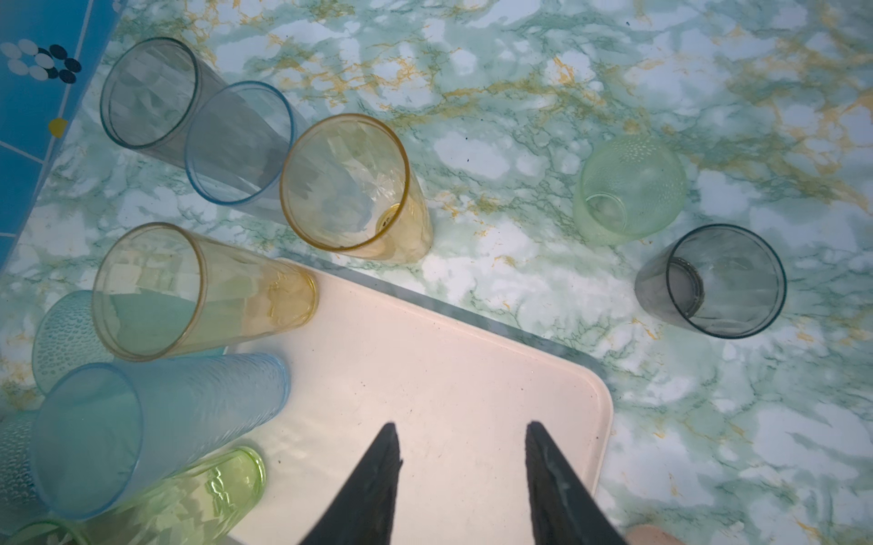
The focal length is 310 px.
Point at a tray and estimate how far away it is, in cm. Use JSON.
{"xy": [383, 360], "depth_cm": 31.0}
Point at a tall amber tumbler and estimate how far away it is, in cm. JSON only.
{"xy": [213, 294], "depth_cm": 19.6}
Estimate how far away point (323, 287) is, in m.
0.330
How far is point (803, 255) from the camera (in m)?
0.275
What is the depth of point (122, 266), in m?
0.210
